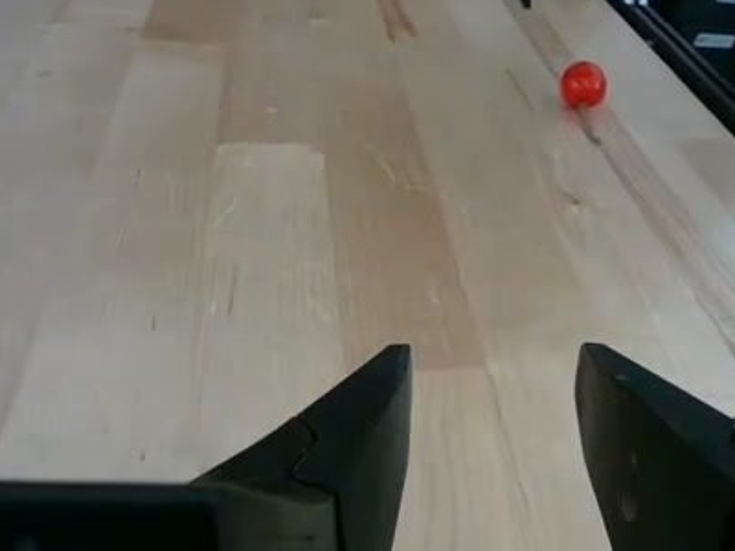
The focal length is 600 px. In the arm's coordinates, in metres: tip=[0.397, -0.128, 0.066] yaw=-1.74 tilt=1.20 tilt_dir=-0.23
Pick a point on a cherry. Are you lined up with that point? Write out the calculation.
Cherry: at (583, 85)
Spot straight below the gripper: (429, 541)
Error right in the picture ≈ 0.082 m
Error up in the picture ≈ 0.244 m
Picture right, in the arm's axes = (cos(yaw), sin(yaw)) = (cos(-1.74), sin(-1.74)) = (-0.168, -0.986)
Picture up, in the arm's axes = (-sin(yaw), cos(yaw)) = (0.986, -0.168)
Move = error right · picture right + error up · picture up = 0.082 · (-0.168, -0.986) + 0.244 · (0.986, -0.168) = (0.227, -0.122) m
Target = tip + move = (0.397, -0.128) + (0.227, -0.122) = (0.624, -0.250) m
Distance to move = √(0.227² + (-0.122)²) = 0.258 m
Lined up (within 0.02 m)? 0.258 ≥ 0.02, so no
